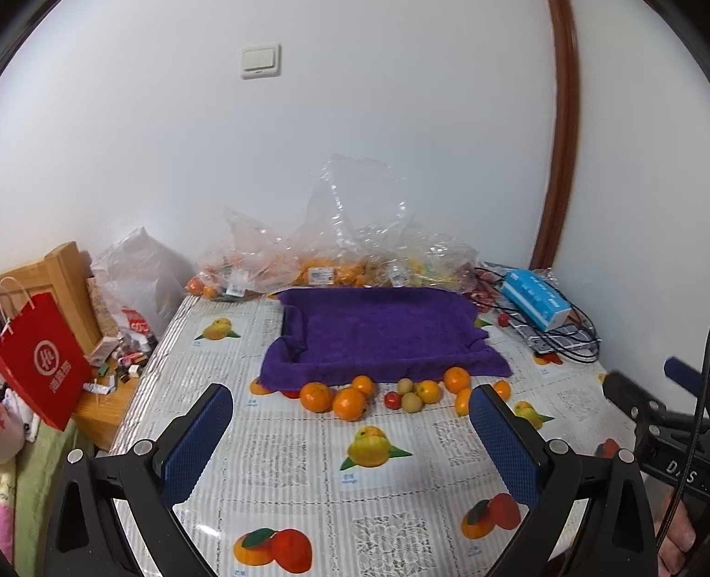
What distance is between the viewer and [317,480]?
0.853 feet

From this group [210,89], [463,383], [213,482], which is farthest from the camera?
[210,89]

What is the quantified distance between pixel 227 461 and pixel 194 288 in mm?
399

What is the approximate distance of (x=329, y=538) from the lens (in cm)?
20.2

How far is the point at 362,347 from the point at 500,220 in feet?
1.797

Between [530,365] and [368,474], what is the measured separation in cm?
34.9

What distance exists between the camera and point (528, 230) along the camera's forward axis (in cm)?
72.2

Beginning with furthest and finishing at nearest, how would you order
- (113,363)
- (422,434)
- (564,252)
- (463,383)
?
(564,252)
(113,363)
(463,383)
(422,434)

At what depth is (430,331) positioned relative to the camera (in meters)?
0.500

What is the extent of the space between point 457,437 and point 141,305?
2.265 ft

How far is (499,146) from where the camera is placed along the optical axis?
597 millimetres

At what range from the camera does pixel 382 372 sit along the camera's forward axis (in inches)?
15.34

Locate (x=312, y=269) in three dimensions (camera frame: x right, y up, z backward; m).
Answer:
(-0.092, 0.041, -0.610)

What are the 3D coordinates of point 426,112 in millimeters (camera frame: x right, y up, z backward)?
(164, 409, -552)

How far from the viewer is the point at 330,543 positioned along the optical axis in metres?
0.197

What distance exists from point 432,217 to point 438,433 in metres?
0.523

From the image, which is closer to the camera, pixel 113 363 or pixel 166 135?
pixel 166 135

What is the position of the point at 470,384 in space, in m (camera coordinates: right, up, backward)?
(0.173, -0.141, -0.379)

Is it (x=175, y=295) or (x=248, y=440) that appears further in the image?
(x=175, y=295)

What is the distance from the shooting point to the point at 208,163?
0.556 m

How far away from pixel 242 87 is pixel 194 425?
66.7cm

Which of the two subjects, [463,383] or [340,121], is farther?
[340,121]

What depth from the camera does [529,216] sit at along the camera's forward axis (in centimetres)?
70.1
